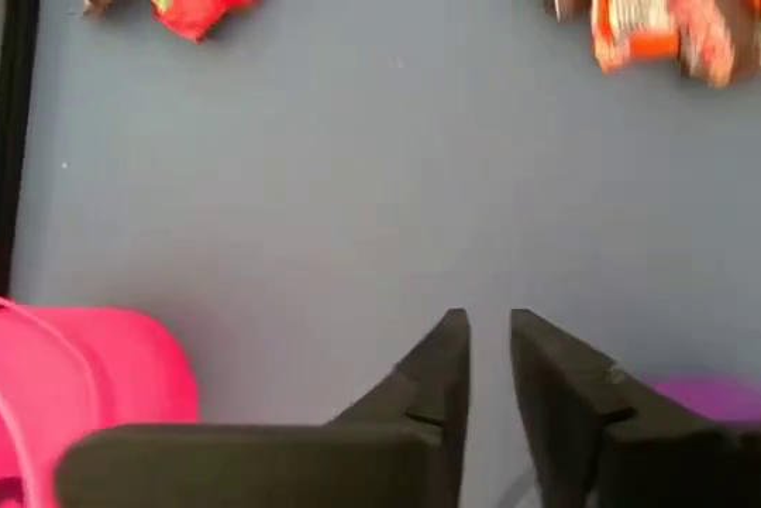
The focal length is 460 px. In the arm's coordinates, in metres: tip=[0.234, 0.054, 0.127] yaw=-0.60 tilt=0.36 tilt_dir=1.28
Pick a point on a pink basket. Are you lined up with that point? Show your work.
Pink basket: at (92, 369)
Where the gripper would land: (497, 293)
Offset right in the picture ≈ -0.174 m
Offset up in the picture ≈ -0.028 m
Picture right, in the arm's axes = (cos(yaw), sin(yaw)) = (cos(-0.60), sin(-0.60)) = (0.825, -0.565)
Picture up, in the arm's axes = (-sin(yaw), cos(yaw)) = (0.565, 0.825)
Move = offset right × picture right + offset up × picture up = -0.174 × (0.825, -0.565) + (-0.028) × (0.565, 0.825) = (-0.159, 0.075) m
Target = tip + move = (0.234, 0.054) + (-0.159, 0.075) = (0.075, 0.129) m
Distance to move = √((-0.159)² + 0.075²) = 0.176 m
Lined up (within 0.02 m)? 0.176 ≥ 0.02, so no
